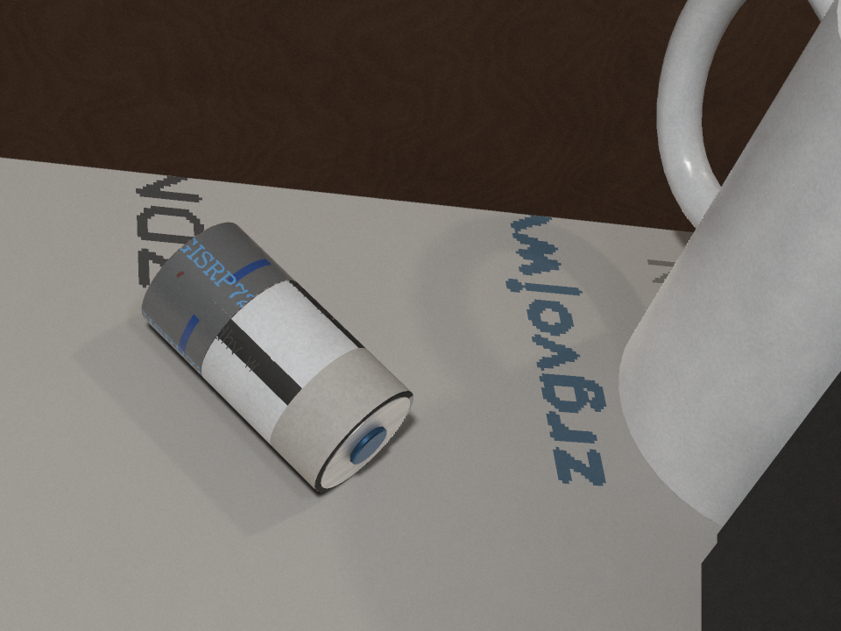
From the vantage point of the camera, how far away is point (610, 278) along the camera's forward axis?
426 mm

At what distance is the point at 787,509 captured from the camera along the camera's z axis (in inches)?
13.59

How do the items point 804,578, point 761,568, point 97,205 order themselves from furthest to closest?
point 97,205 → point 761,568 → point 804,578

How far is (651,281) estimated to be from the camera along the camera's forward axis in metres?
0.43

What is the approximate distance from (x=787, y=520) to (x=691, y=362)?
0.146 ft

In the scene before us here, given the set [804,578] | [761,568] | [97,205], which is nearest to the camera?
[804,578]

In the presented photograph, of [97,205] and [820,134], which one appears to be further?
[97,205]

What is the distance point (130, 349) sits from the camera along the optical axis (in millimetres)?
376

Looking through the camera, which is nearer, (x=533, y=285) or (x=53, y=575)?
(x=53, y=575)

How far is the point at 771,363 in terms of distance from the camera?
0.36 metres

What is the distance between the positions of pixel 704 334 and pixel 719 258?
0.053 feet

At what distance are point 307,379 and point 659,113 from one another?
10.9cm

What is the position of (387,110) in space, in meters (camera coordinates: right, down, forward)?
(-0.013, -0.079, 0.733)

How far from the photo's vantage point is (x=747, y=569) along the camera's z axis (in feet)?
1.17

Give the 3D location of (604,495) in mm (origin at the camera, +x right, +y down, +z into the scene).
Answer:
(37, 37, 387)

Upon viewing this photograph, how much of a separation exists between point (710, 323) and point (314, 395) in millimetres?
79

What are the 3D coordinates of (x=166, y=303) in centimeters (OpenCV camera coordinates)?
(-4.9, -0.2, 36.3)

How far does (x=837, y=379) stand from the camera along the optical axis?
0.35 metres

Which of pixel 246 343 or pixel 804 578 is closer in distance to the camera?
pixel 804 578

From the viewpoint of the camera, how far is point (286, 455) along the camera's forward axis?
35.8 centimetres

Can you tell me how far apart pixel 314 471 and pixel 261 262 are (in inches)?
1.66

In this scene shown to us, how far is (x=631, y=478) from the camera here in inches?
15.42

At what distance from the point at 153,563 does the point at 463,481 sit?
6.7 cm
